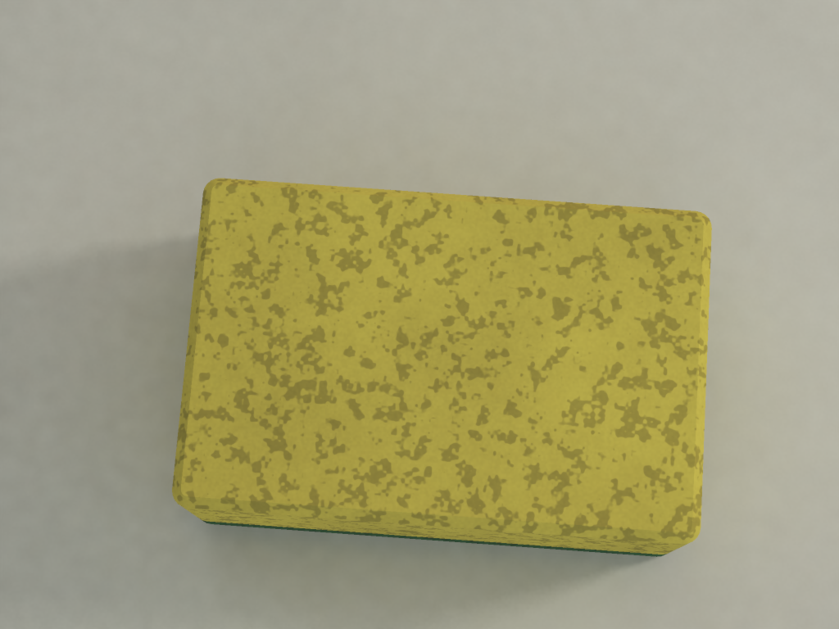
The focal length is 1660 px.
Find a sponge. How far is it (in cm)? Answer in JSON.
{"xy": [446, 368], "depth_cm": 32.7}
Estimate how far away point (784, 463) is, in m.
0.363
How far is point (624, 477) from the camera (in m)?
0.323
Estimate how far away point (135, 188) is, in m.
0.377
